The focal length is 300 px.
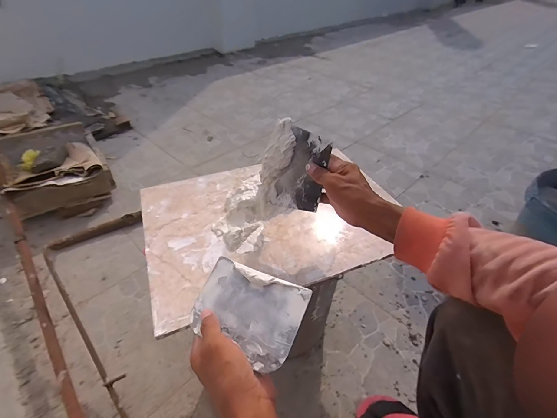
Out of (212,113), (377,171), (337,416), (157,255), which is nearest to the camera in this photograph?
(157,255)

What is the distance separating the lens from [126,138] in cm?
155.0

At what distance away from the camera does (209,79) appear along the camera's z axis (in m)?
2.266

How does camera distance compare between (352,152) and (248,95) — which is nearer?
(352,152)

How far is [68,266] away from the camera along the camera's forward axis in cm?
95.2

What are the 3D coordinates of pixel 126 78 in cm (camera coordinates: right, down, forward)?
(-109.3, -93.2, 217.7)

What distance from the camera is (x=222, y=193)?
2.178ft

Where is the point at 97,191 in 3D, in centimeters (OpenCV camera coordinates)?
(-68.0, -6.7, 113.8)

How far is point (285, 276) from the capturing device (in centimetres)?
49.9

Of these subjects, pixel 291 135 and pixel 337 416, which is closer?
pixel 291 135

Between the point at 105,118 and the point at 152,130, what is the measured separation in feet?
0.897

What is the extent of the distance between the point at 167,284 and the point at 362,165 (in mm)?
1285

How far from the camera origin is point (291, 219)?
599 mm

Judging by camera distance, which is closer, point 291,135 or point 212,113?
point 291,135

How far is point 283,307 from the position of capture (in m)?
0.333

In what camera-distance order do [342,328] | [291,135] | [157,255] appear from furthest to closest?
[342,328]
[157,255]
[291,135]

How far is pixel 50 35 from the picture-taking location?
79.08 inches

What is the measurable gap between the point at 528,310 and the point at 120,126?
178.4 cm

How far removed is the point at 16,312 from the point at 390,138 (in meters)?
1.697

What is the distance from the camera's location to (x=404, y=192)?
4.437ft

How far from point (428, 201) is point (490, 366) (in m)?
1.061

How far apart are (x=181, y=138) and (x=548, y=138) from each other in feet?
7.393

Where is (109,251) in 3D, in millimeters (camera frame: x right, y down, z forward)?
(-551, 137, 991)
